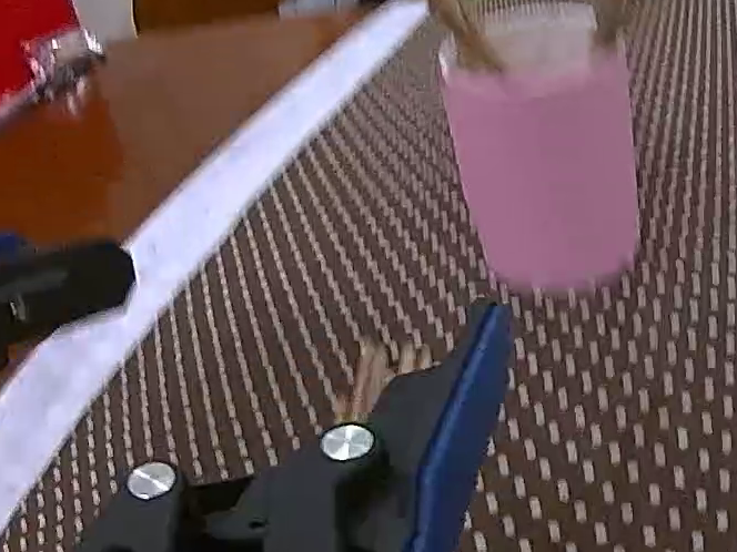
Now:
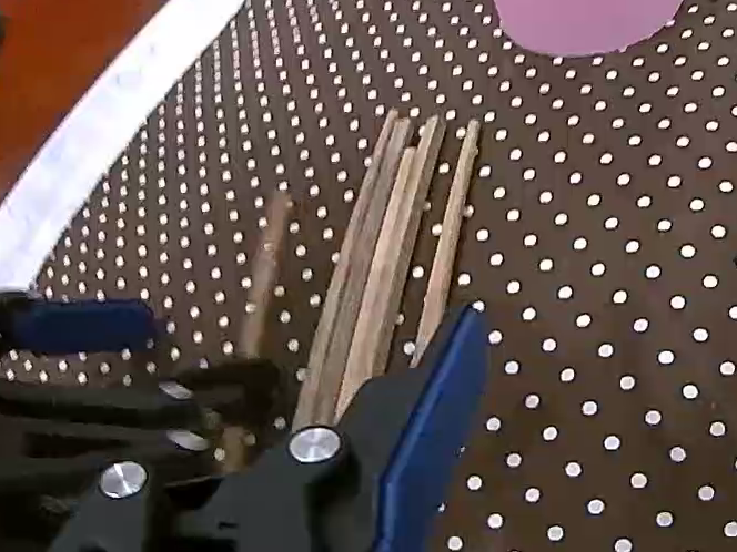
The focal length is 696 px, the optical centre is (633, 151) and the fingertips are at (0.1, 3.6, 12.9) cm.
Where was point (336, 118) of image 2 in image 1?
[333, 342]
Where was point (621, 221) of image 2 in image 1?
[601, 430]
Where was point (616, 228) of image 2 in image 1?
[598, 437]
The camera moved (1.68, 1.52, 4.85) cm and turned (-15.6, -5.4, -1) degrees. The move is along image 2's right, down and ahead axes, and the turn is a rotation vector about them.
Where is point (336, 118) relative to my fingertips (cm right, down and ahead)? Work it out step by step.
Match in image 1: (333, 342)
Lens distortion: too large to triangulate
Depth: about 28.4 cm
Right of the camera: about -13.0 cm
Down from the camera: about -1.4 cm
Offset = (right, down, depth) - fingertips = (-13.0, -1.4, 28.4) - (0.1, 3.6, 12.9) = (-13.1, -5.0, 15.5) cm
Between the fingers? no
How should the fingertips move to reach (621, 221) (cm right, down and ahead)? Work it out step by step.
Match in image 1: (601, 430)
Lens distortion: large, but it mostly cancels out here
With the camera's turn undone = (601, 430) rotated by (15.6, 5.4, 1) degrees = (664, 227)
Parallax in x = 664 - 621 = 43 px
Pixels from centre = 664 - 633 = 31 px
Depth = (focal length * move right - pixels from centre * move ahead) / parallax = (696 * 1.68 - 31 * 4.85) / 43 = (1169.28 - 150.35) / 43 = 1018.93 / 43 = 23.7 cm
Right of the camera = (x - centre x) * depth / focal length = (621 - 633) * 23.7 / 696 = -0.4 cm
Down from the camera = (y - centre y) * depth / focal length = (221 - 151) * 23.7 / 696 = 2.4 cm
Offset = (right, down, depth) - fingertips = (-0.4, 2.4, 23.7) - (0.1, 3.6, 12.9) = (-0.5, -1.2, 10.8) cm
Between the fingers? no
